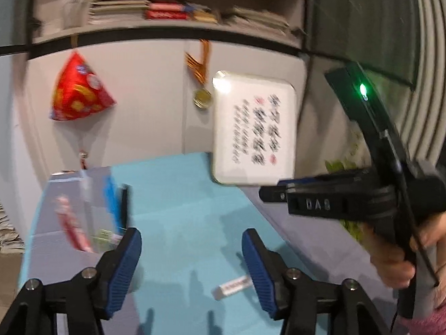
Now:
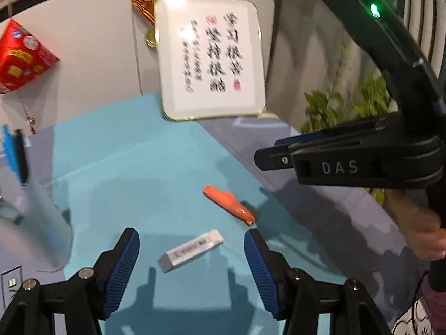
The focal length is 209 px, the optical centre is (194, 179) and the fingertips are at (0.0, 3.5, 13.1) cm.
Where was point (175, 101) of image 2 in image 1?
[224, 168]
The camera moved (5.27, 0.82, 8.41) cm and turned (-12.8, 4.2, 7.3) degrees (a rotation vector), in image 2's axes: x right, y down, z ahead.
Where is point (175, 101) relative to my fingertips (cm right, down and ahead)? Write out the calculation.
Same point in image 1: (224, 168)
Lens distortion: small
Corrected for the turn = (224, 168) rotated by (12.8, -4.2, -7.3) degrees = (205, 117)
Disparity in x = 205 − 175 = 30 px
Pixels from centre = 205 − 194 = 11 px
Depth = (focal length × move right − pixels from centre × move ahead) / disparity = (209 × 5.27 − 11 × 8.41) / 30 = (1101.43 − 92.51) / 30 = 1008.92 / 30 = 33.6 cm
Right of the camera ≈ -3.2 cm
Down from the camera ≈ -13.2 cm
Offset = (right, down, depth) − fingertips = (-3.2, -13.2, 33.6) − (0.0, 3.5, 13.1) = (-3.2, -16.7, 20.5) cm
Between the fingers? no
